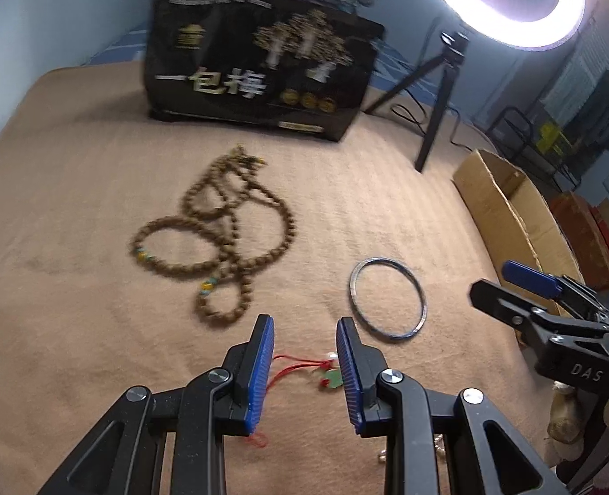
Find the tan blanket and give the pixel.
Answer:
(57,250)

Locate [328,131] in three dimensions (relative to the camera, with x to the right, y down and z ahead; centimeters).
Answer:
(2.7, -13.1, 28.9)

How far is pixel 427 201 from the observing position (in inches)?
11.63

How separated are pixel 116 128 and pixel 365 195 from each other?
27.4 cm

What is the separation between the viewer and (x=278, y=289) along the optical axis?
18.4 centimetres

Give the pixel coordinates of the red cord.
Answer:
[298,367]

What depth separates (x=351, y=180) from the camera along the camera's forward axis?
270 millimetres

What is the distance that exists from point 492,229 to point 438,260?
0.10 meters

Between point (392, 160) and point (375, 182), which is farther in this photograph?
point (392, 160)

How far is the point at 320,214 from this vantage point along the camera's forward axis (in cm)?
23.1

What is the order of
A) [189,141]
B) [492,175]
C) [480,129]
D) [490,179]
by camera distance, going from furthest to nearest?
[480,129] > [492,175] > [490,179] > [189,141]

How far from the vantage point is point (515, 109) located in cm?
130.0

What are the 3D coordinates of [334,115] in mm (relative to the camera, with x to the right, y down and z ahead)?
(33, -143, 270)

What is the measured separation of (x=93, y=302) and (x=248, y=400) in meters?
0.14

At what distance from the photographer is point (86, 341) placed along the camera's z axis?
4.80 inches

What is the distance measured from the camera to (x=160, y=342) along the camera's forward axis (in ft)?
0.46

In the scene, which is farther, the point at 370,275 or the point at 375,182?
the point at 375,182

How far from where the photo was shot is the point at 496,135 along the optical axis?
1783 mm

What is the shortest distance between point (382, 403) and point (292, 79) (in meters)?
0.28

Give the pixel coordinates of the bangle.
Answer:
(387,299)
